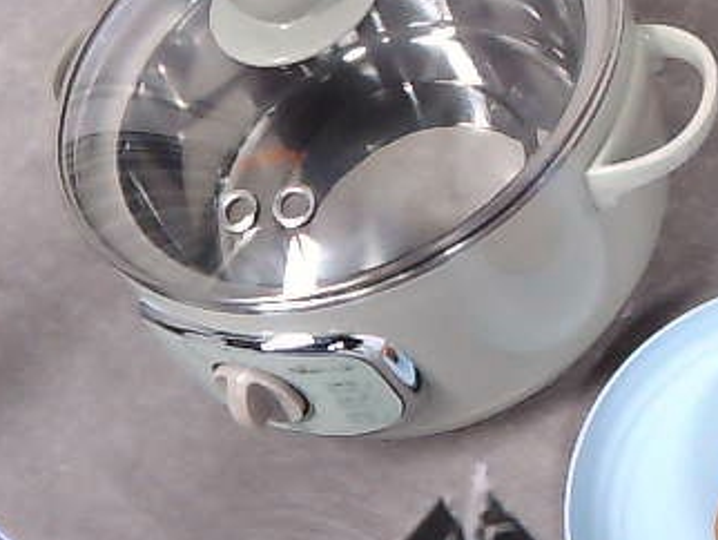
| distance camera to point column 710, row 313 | 0.415 m |
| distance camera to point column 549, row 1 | 0.439 m |
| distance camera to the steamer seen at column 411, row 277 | 0.348 m |
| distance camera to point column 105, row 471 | 0.520 m |
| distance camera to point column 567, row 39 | 0.428 m |
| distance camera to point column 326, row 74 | 0.514 m |
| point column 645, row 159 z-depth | 0.351 m |
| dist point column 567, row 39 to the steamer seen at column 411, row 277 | 0.147 m |
